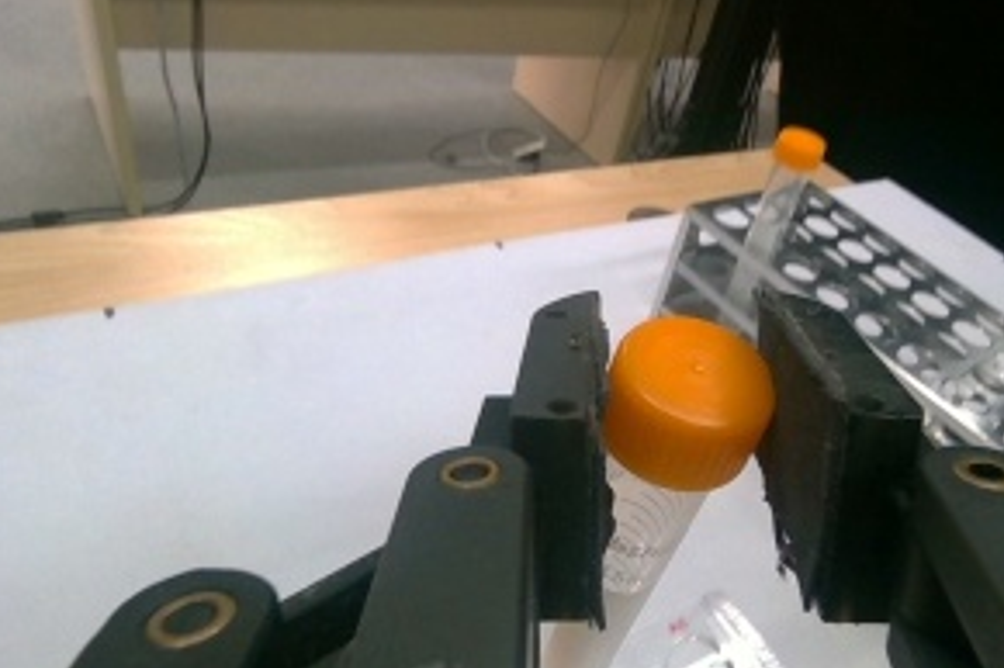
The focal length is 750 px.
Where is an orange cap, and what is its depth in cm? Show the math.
Position in the image: (690, 396)
Opposite edges: (613, 368), (755, 439)
Apparent span = √((755 - 613)² + (439 - 368)²) = 159 px
Physical span ≈ 2.1 cm
Depth = focal length × physical span / apparent span = 750 × 2.1 / 159 = 9.9 cm
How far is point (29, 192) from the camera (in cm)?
149.8
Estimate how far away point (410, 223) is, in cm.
47.9
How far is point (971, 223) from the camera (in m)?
1.243
